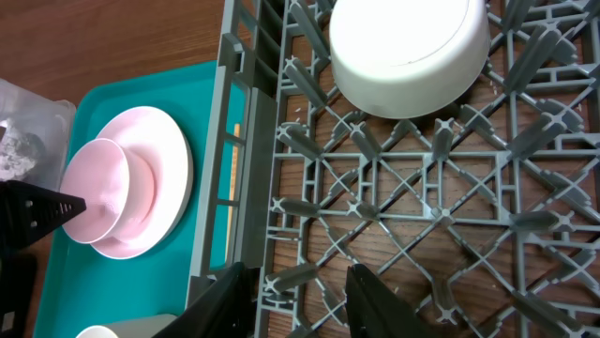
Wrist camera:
Prompt: As seen in the frame, on which horizontal side of the fingertips is the pink plate at (142, 130)?
Response: Left.

Prompt: As pictured, are the gripper fingers to the left or the right of the bowl at (109, 177)?
Response: Right.

Prompt: Would advancing the gripper 0.7 m along its pointing direction carry the fingertips beyond the point level with the pink plate at (142, 130)? Return a boolean.
Response: True

